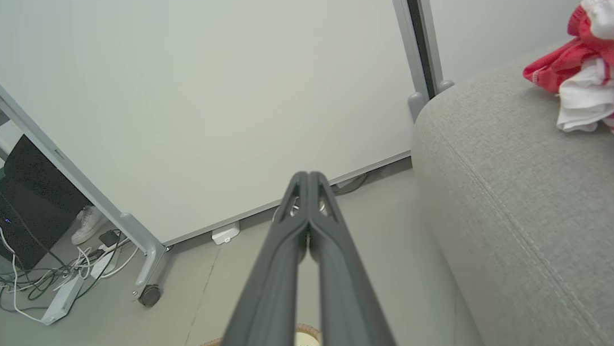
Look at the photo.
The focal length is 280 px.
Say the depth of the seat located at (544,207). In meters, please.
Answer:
0.219 m.
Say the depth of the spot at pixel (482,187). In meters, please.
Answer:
0.279 m.
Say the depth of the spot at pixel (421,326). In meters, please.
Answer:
0.514 m.
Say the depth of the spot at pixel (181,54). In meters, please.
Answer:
0.648 m.
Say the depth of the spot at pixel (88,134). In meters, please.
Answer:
0.756 m.
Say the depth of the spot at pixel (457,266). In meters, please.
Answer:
0.358 m.
